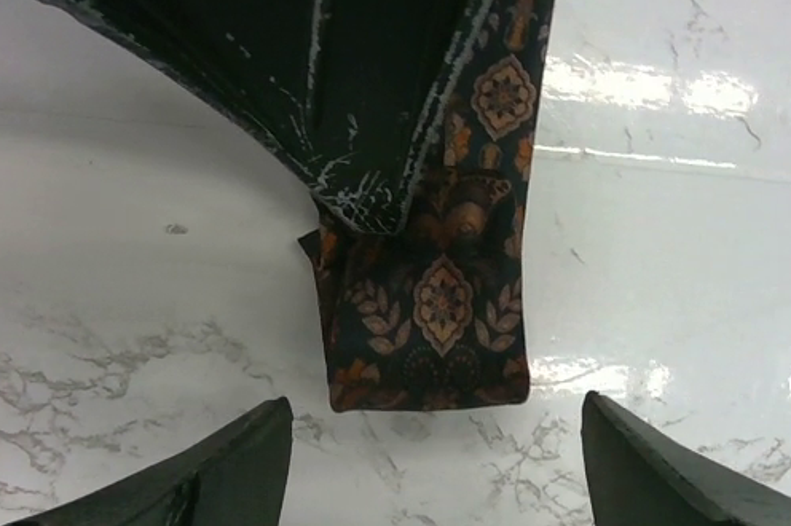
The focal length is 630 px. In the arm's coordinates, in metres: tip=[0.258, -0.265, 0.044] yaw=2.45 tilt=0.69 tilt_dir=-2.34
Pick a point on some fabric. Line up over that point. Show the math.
Fabric: pixel (423, 303)
Spot straight below the gripper: (434, 410)
Gap right in the image ≈ -0.003 m
Gap up in the image ≈ 0.026 m
Image right, in the arm's axes = (cos(yaw), sin(yaw)) = (cos(2.45), sin(2.45)) = (-0.770, 0.638)
Image up, in the arm's axes = (-sin(yaw), cos(yaw)) = (-0.638, -0.770)
Move = gap right × image right + gap up × image up = -0.003 × (-0.770, 0.638) + 0.026 × (-0.638, -0.770) = (-0.014, -0.022) m
Goal = tip + move = (0.258, -0.265) + (-0.014, -0.022) = (0.244, -0.287) m
Distance to move = √((-0.014)² + (-0.022)²) = 0.026 m
Already lined up (within 0.02 m)? 0.026 ≥ 0.02, so no
